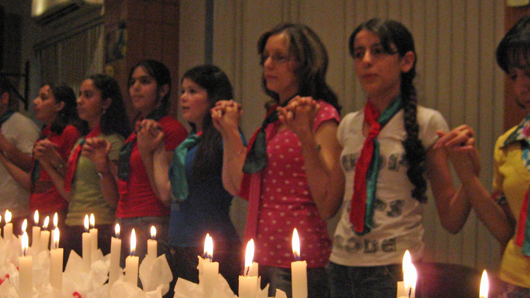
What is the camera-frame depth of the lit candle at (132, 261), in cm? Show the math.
Edge pixels: (134, 229), (130, 283)
True size parallel to the image plane ≈ 10.0 cm
Size in the image = √((134 − 130)² + (283 − 229)²) = 54 px
Focal length ≈ 670 px
Distance from the camera = focal length × true size / size in the image = 670 × 10.0 / 54 = 124.1 cm
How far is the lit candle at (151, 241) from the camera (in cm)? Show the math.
Edge pixels: (152, 225), (152, 257)
True size parallel to the image plane ≈ 6.8 cm
Size in the image = 257 − 225 = 32 px
Distance from the camera = focal length × true size / size in the image = 670 × 6.8 / 32 = 142.4 cm
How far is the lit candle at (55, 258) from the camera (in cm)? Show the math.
Edge pixels: (57, 227), (56, 289)
True size parallel to the image plane ≈ 11.6 cm
Size in the image = √((57 − 56)² + (289 − 227)²) = 62 px
Distance from the camera = focal length × true size / size in the image = 670 × 11.6 / 62 = 125.4 cm
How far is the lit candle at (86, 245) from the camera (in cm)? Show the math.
Edge pixels: (86, 214), (86, 269)
True size parallel to the image plane ≈ 13.9 cm
Size in the image = 269 − 214 = 55 px
Distance from the camera = focal length × true size / size in the image = 670 × 13.9 / 55 = 169.3 cm
